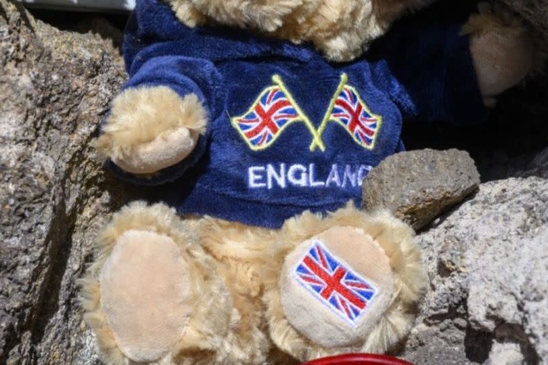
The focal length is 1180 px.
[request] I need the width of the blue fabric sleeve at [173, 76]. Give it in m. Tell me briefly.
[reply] 0.052 m
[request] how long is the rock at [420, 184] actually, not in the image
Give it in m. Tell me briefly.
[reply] around 0.063 m
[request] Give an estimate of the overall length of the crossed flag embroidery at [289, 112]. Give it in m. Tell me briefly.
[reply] 0.083 m end to end.
